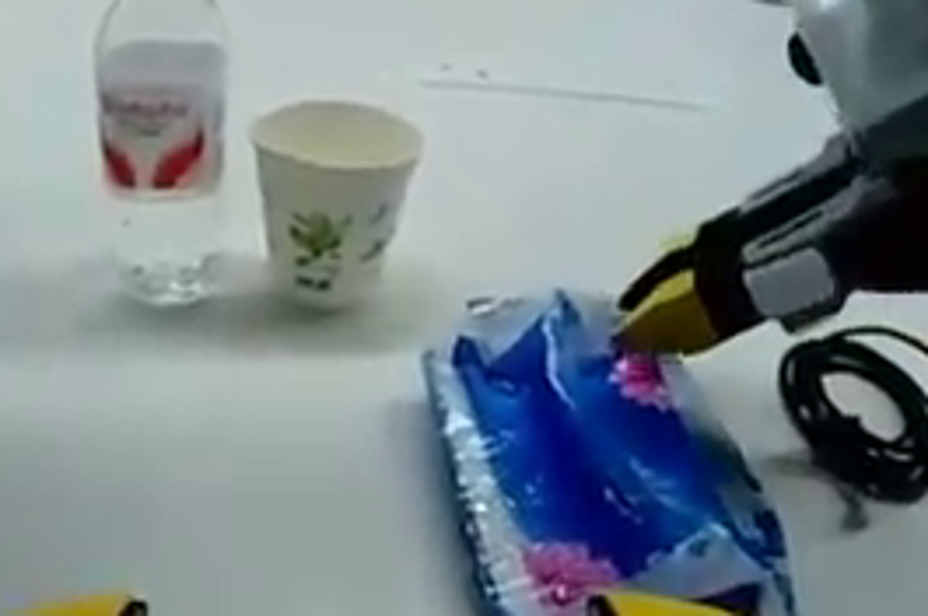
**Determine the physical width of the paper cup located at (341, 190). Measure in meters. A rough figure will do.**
0.06 m

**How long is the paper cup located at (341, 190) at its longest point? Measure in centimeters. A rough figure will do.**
10 cm

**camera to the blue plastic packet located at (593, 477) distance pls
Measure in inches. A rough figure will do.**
10 in

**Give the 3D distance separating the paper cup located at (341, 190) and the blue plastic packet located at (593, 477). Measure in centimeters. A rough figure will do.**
15 cm

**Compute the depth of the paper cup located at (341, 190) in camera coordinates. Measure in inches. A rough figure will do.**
12 in

